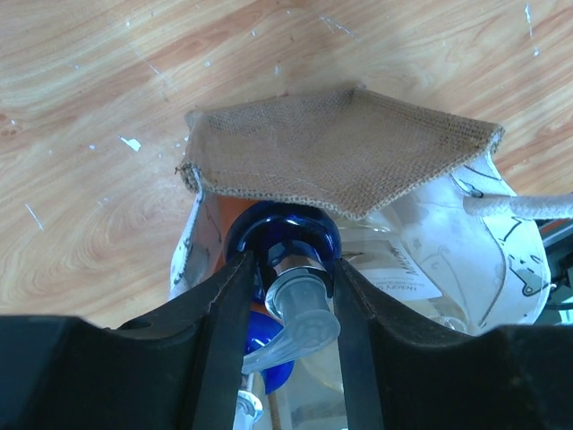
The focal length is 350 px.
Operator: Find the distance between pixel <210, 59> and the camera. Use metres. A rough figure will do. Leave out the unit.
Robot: 0.25
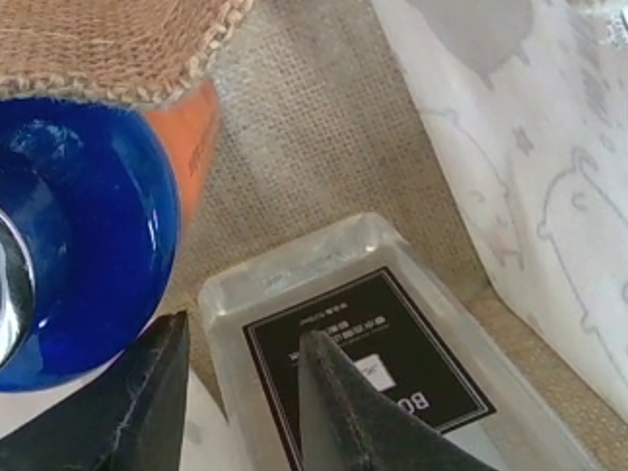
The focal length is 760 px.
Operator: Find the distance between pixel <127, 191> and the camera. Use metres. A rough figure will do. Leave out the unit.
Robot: 0.14
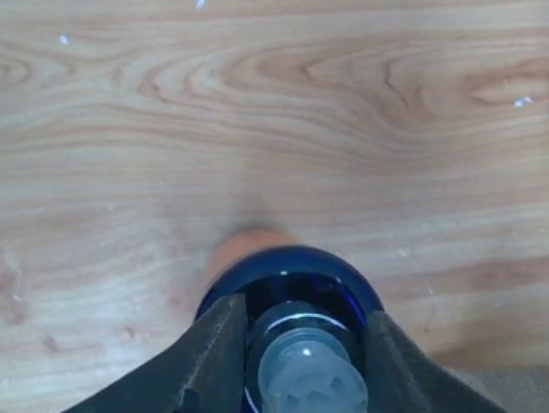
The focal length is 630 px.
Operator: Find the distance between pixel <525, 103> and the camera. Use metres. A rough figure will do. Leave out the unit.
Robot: 0.31
